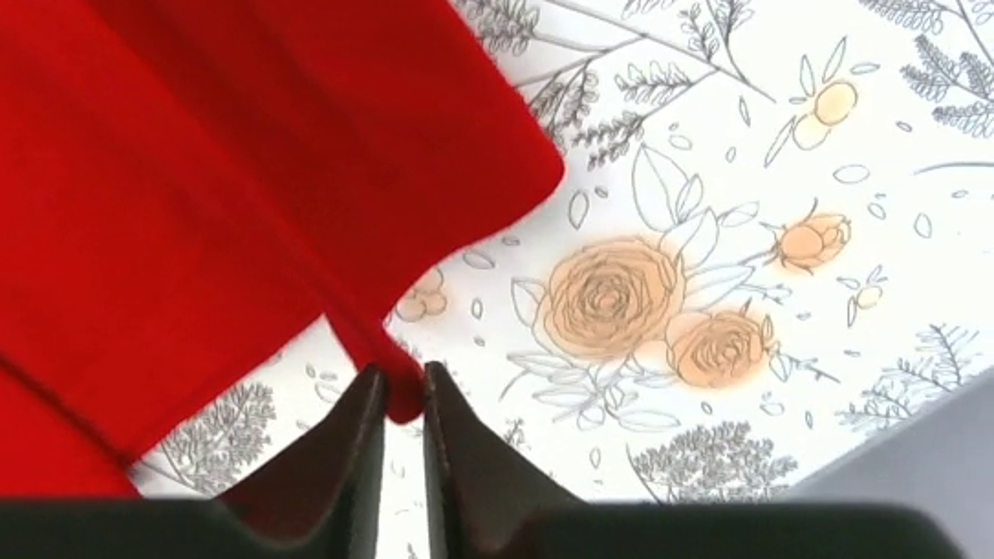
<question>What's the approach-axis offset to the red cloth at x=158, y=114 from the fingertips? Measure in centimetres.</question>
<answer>4.4</answer>
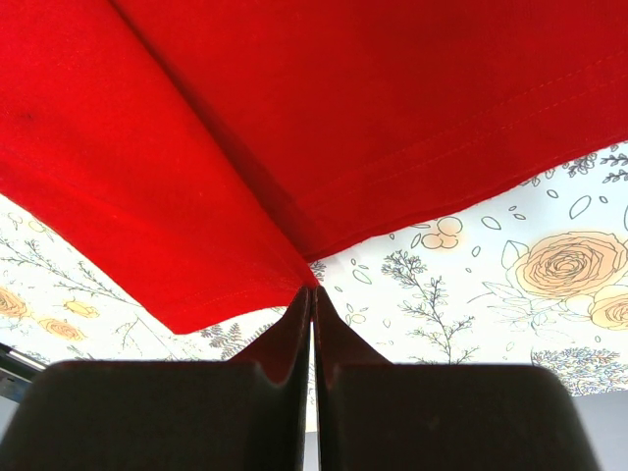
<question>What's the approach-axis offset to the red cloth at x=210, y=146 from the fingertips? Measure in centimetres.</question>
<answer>2.4</answer>
